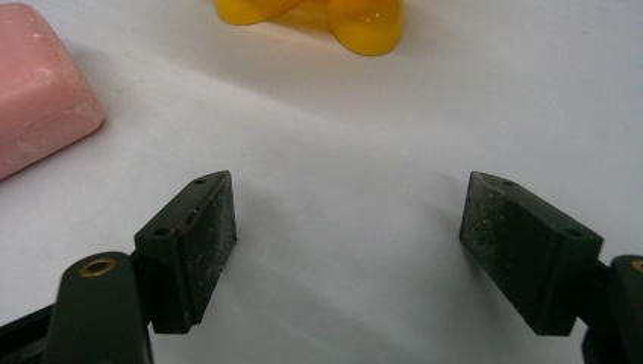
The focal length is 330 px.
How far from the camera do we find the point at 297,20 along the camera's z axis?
0.15m

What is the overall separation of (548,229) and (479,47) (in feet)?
0.36

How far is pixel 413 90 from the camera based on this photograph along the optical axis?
13.2cm

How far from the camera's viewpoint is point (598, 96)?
13.1 centimetres

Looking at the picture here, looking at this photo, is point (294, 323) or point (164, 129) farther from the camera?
point (164, 129)

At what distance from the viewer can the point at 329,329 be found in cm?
9.2

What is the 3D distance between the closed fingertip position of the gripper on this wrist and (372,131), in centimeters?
2.9

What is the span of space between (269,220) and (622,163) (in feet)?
0.41

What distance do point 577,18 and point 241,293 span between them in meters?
0.19

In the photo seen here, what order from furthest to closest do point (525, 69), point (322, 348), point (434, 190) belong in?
point (525, 69) → point (434, 190) → point (322, 348)

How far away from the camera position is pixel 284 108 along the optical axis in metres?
0.13

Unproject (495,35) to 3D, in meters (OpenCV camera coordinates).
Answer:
(0.078, -0.066, 0.147)

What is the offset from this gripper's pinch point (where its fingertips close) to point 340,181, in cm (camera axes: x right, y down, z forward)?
(-0.2, -0.7, 0.1)

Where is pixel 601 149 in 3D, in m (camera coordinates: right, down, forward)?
(0.102, -0.012, 0.119)

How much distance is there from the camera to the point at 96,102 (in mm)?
114

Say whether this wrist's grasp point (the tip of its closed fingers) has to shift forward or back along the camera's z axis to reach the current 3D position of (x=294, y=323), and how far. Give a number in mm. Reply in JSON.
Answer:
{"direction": "back", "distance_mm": 20}

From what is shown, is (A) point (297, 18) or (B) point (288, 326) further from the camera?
(A) point (297, 18)

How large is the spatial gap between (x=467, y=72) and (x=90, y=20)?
0.568ft

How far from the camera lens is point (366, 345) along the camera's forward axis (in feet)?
0.29

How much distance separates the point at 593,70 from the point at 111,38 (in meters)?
0.21

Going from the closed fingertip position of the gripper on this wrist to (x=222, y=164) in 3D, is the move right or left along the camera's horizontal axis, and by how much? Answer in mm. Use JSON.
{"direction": "left", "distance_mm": 44}

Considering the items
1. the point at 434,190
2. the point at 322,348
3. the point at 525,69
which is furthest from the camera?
the point at 525,69

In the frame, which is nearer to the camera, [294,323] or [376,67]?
[294,323]

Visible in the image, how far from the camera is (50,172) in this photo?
0.380ft

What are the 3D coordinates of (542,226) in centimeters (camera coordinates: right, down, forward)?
(4.3, 0.9, 6.4)

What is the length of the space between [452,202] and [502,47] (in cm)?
8.2

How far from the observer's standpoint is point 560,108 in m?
0.13
